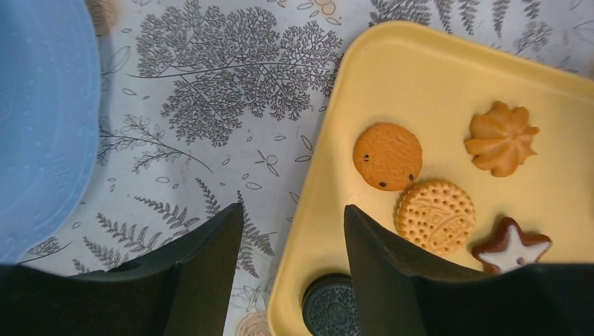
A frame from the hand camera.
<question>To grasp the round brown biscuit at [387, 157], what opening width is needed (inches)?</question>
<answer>2in.</answer>
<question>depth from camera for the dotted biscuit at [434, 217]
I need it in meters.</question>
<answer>0.19m.</answer>
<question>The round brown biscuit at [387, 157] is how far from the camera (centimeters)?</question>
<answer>19cm.</answer>
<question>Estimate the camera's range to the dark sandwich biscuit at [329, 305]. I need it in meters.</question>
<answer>0.19m.</answer>
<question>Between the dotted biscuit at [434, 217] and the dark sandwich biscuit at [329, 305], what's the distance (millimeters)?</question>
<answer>87mm.</answer>
